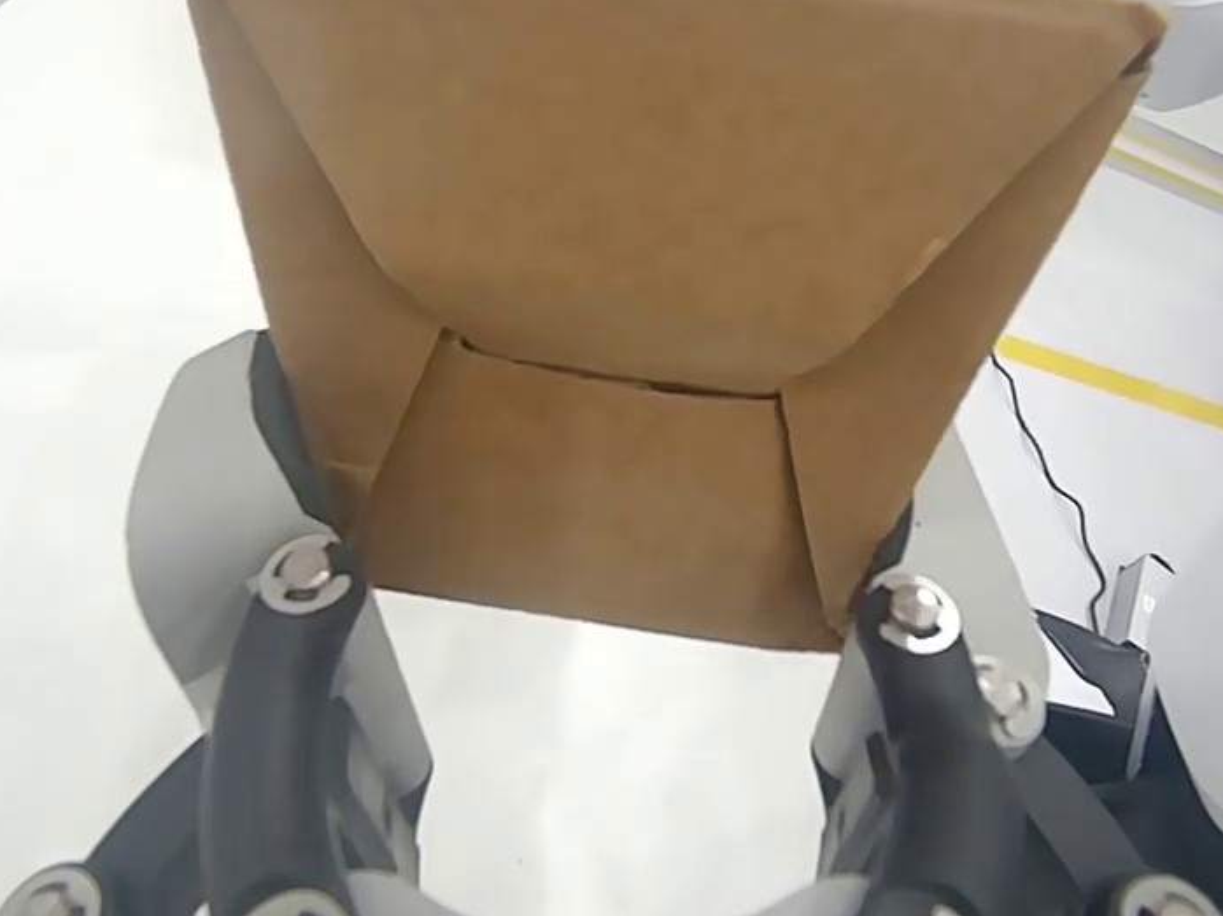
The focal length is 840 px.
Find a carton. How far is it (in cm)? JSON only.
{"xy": [666, 147], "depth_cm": 7.3}
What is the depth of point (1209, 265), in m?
2.775
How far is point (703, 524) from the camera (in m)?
0.104
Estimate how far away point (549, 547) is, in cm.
10.6
